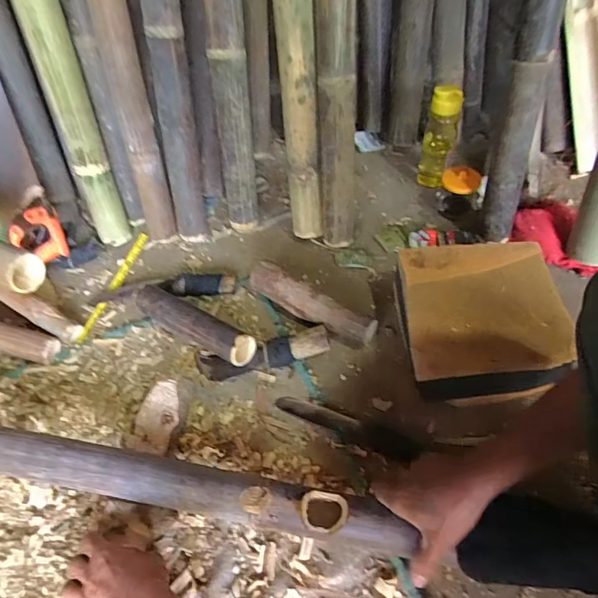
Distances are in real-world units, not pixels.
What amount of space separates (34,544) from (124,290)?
0.454 m

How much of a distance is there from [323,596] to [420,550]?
0.148m

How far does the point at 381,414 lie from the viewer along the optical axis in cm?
68.6

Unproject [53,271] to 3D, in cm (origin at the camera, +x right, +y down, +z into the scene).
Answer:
(-52.3, -5.9, 92.3)

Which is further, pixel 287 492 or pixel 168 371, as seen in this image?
pixel 168 371

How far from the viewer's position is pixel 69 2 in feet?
2.425

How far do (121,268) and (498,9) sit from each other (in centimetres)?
112.1

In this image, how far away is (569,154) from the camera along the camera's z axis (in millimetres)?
961

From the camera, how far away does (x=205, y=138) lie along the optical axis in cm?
92.2

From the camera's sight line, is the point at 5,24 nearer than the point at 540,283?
No

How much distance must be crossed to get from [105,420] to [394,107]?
3.258ft

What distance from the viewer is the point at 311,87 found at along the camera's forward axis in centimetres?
75.1

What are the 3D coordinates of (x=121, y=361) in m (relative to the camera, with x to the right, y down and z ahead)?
(-0.322, 0.113, 0.785)

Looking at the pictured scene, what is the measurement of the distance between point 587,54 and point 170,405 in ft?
3.584

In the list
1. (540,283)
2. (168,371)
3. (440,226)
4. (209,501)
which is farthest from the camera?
(440,226)

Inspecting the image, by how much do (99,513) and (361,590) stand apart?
381mm

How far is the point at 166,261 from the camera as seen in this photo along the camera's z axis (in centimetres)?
93.4

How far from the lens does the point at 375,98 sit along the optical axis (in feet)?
3.637

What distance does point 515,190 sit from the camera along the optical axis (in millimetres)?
767

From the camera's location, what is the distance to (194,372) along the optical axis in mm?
755

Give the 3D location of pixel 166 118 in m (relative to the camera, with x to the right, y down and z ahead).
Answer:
(-0.243, -0.332, 0.796)

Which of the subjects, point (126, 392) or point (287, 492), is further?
point (126, 392)

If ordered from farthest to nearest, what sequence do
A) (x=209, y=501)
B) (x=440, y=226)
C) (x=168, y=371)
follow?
(x=440, y=226) > (x=168, y=371) > (x=209, y=501)
